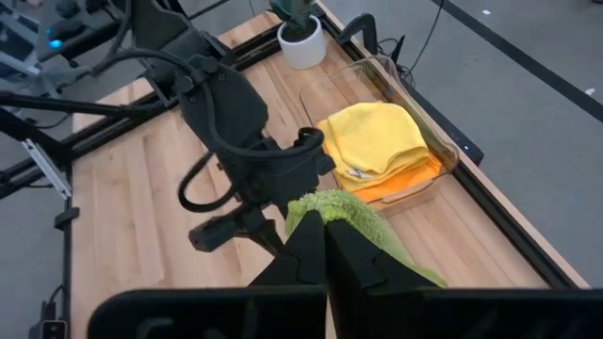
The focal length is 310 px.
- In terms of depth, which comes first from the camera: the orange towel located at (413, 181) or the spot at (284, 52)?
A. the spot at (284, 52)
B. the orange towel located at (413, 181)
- B
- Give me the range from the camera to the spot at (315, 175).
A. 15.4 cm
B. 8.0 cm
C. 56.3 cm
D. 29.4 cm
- D
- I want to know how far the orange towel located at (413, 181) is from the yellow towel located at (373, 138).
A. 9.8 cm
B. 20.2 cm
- A
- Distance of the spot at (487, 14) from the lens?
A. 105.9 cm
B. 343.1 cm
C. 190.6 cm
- C
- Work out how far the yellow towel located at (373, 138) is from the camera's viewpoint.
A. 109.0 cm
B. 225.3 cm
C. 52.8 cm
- C
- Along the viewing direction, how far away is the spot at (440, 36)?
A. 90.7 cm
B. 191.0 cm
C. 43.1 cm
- B
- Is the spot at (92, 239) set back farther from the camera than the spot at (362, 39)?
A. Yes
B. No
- B
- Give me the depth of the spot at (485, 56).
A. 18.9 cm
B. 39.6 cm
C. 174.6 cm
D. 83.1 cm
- C
